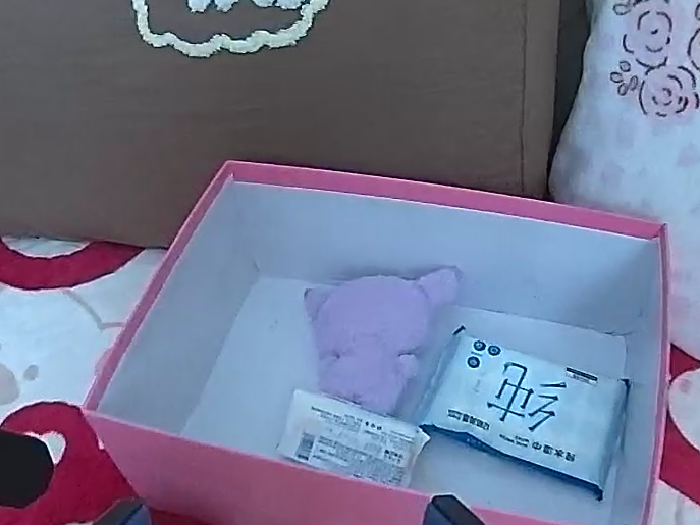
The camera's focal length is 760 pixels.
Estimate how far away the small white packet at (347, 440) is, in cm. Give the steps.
Physical size ≈ 8.1 cm
Endpoints: (287, 422), (415, 461)
Size in pixels = √((415 - 287)² + (461 - 422)²) = 134 px
Distance = focal length · physical size / size in pixels = 760 · 8.1 / 134 = 45.9 cm
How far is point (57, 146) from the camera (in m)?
0.56
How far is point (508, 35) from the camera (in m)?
0.40
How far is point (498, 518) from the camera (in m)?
0.32
